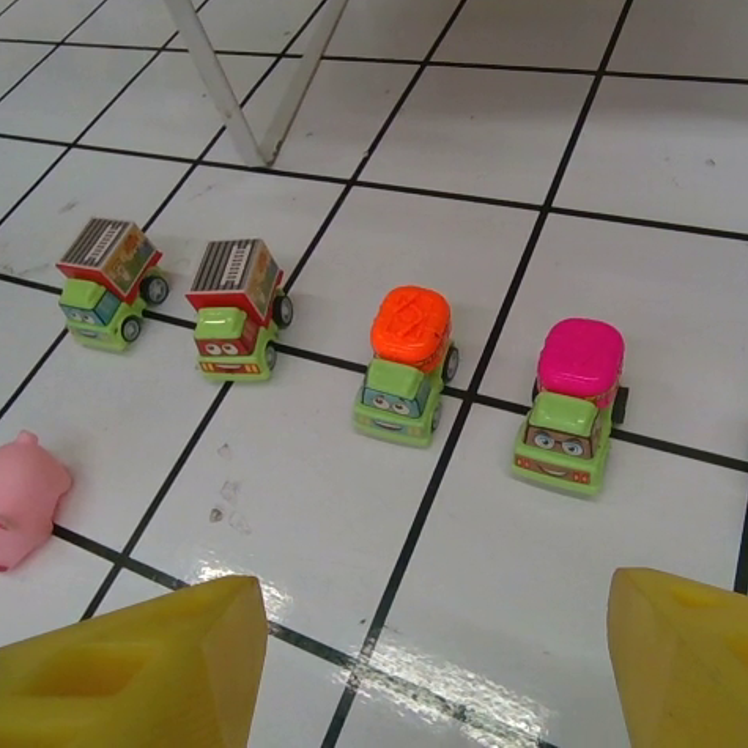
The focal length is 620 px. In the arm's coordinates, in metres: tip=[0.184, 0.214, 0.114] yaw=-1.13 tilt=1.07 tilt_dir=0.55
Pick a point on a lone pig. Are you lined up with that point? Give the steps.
Lone pig: at (8, 499)
Going straight down, the gripper lands at: (506, 698)
Error right in the picture ≈ -0.171 m
Error up in the picture ≈ 0.066 m
Picture right, in the arm's axes = (cos(yaw), sin(yaw)) = (cos(-1.13), sin(-1.13)) = (0.427, -0.904)
Picture up, in the arm's axes = (-sin(yaw), cos(yaw)) = (0.904, 0.427)
Move = error right × picture right + error up × picture up = -0.171 × (0.427, -0.904) + 0.066 × (0.904, 0.427) = (-0.013, 0.183) m
Target = tip + move = (0.184, 0.214) + (-0.013, 0.183) = (0.171, 0.397) m
Length of the move = √((-0.013)² + 0.183²) = 0.183 m
Lined up (within 0.02 m)? 0.183 ≥ 0.02, so no
